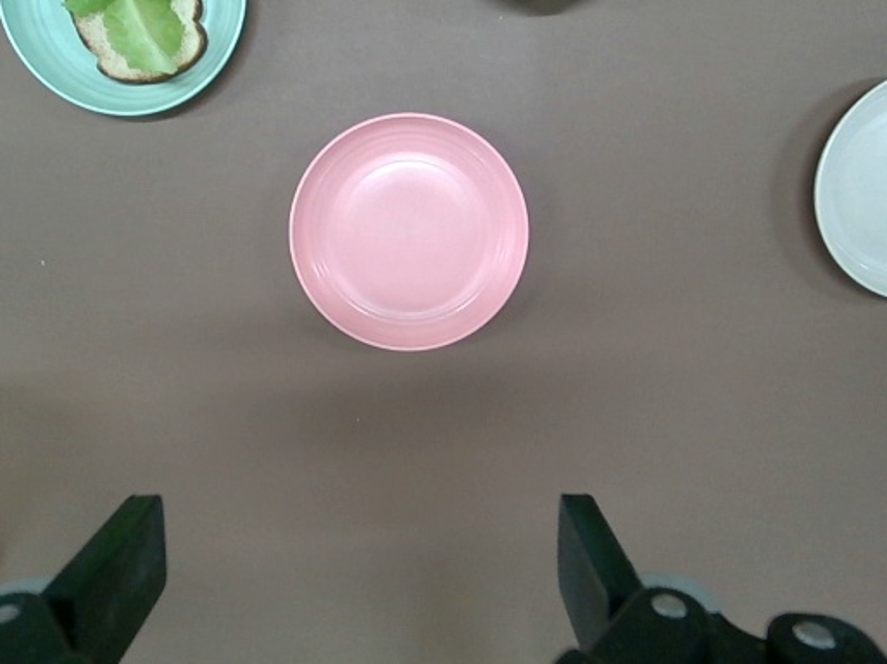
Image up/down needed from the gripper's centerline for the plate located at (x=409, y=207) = up
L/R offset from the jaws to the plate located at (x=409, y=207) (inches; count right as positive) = +0.5
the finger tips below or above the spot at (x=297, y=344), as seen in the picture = below
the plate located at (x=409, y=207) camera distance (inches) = 22.3
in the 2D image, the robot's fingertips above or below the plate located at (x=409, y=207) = below
